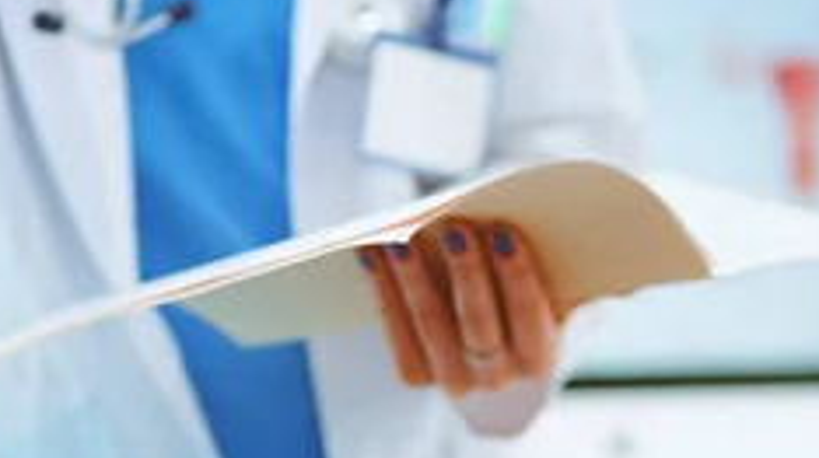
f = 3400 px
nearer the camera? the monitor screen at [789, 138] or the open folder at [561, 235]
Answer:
That's the open folder.
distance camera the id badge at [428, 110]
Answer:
Roughly 166 cm from the viewpoint.
